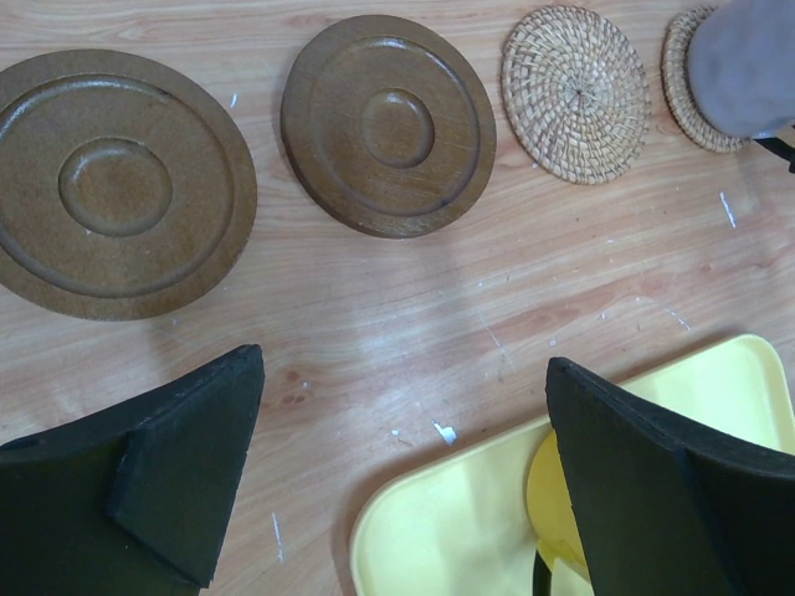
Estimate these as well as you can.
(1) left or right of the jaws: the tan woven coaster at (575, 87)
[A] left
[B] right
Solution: [B]
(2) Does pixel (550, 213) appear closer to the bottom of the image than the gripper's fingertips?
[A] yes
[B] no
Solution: [B]
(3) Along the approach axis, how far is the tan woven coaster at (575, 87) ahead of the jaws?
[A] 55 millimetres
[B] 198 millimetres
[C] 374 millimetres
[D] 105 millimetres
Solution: [B]
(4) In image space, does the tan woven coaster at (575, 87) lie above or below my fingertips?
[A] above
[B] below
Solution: [A]
